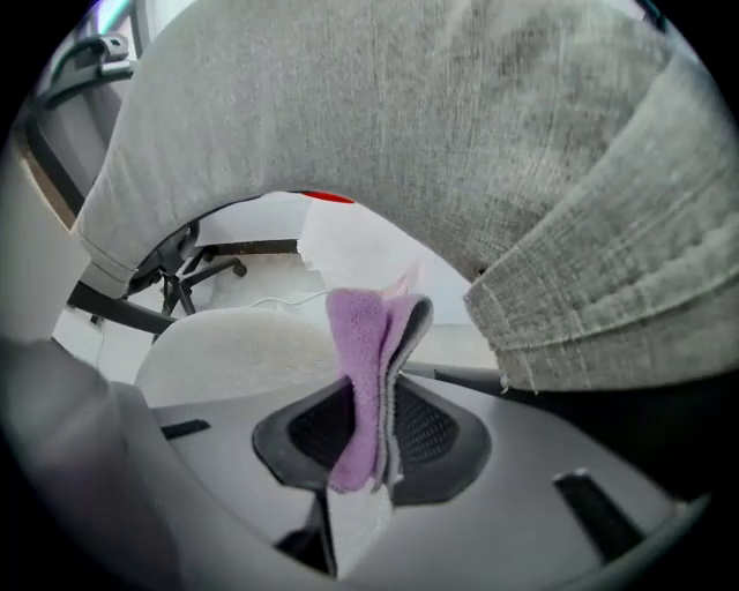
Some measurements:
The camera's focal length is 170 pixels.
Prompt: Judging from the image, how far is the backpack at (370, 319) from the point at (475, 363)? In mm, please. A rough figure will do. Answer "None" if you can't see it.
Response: None

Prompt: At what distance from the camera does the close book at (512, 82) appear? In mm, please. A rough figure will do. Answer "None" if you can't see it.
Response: None

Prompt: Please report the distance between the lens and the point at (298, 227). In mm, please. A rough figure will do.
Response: 736 mm

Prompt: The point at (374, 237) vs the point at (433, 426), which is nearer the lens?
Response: the point at (433, 426)

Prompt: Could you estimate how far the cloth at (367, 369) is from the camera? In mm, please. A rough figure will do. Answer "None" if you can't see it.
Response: 95 mm

